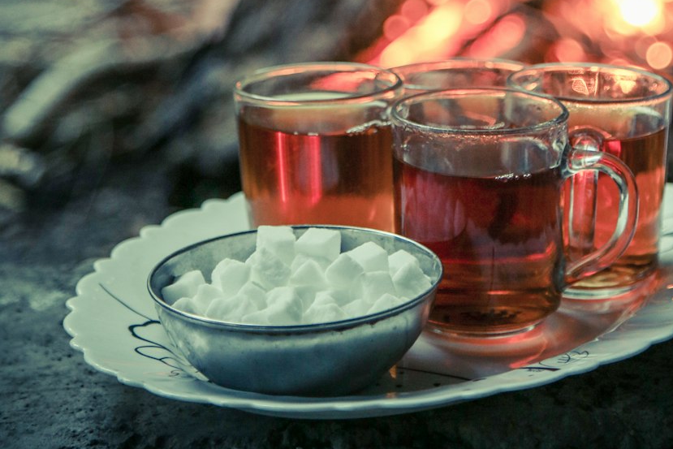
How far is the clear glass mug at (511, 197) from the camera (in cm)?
78.9
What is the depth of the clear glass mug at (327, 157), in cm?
84.6
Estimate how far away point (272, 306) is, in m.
0.731
